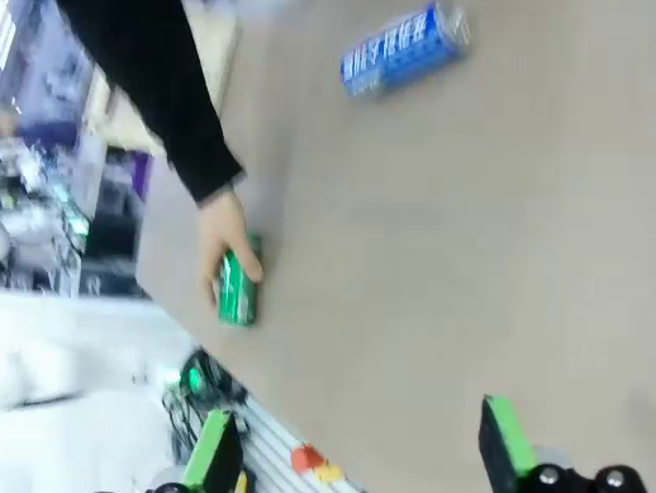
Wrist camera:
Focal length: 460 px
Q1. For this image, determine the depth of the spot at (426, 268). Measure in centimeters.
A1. Approx. 42.7cm.

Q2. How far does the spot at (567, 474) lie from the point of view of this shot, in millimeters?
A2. Approx. 92mm.

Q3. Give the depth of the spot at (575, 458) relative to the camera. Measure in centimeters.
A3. Approx. 27.4cm.

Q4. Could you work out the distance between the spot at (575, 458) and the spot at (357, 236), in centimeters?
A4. Approx. 32.6cm.

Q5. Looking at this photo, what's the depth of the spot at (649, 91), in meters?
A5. Approx. 0.261m.

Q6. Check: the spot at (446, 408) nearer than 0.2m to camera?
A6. No.

